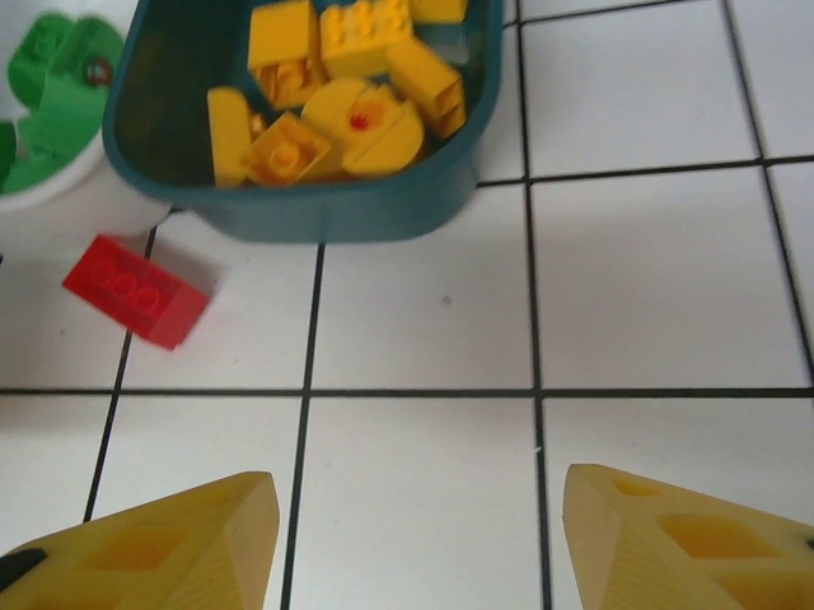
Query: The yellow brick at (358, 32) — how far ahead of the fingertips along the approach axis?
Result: approximately 8.8 inches
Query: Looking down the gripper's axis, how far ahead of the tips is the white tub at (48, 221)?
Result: approximately 6.3 inches
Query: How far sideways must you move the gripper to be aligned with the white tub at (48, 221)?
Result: 6.7 inches left
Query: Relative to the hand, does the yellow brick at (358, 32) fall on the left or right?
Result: left
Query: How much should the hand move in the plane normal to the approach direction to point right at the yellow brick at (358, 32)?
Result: 1.1 inches left and 3.4 inches up
